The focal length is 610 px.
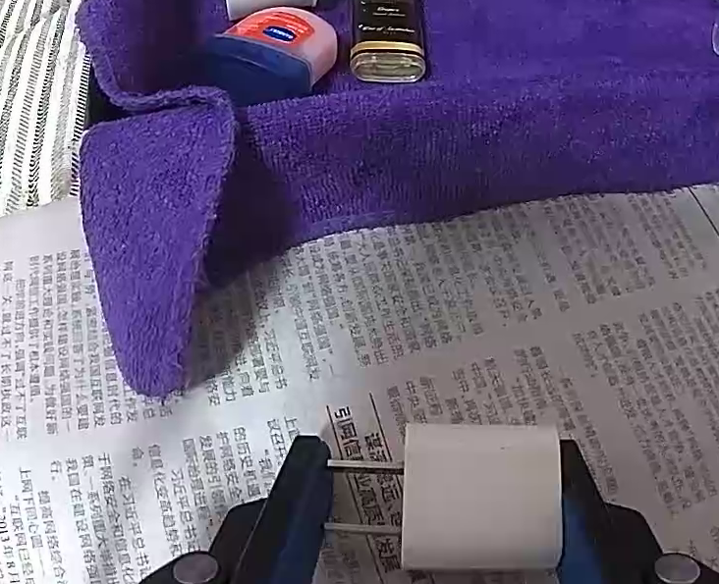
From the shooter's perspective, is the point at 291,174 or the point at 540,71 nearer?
the point at 291,174

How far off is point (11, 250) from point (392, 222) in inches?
4.26

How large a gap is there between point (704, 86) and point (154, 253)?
144mm

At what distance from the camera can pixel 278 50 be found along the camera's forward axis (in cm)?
15.7

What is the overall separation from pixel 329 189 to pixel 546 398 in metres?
0.071

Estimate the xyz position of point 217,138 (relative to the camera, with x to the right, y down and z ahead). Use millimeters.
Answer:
(-29, -31, 119)

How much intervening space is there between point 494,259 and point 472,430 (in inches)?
2.36

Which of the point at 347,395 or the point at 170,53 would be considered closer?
the point at 347,395

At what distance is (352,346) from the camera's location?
0.461ft

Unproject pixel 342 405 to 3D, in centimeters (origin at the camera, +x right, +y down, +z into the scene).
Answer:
(-0.4, 2.5, 13.3)

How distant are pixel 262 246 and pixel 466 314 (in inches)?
2.07

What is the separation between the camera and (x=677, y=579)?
66mm

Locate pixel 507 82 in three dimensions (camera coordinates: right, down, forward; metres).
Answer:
(0.034, -0.049, 0.133)

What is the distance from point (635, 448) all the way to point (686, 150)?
88 millimetres

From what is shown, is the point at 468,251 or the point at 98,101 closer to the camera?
the point at 98,101

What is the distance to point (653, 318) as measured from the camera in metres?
0.144

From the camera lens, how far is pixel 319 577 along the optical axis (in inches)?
4.45

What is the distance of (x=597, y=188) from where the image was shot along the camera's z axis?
6.30 inches

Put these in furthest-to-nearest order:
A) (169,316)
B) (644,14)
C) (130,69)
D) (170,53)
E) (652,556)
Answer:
(644,14) > (170,53) > (130,69) > (169,316) > (652,556)

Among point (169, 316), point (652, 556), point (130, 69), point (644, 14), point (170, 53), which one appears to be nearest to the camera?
point (652, 556)

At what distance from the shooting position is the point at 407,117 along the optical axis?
5.15 inches

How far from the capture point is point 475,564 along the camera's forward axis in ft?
0.315

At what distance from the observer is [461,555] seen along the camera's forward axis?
0.095m
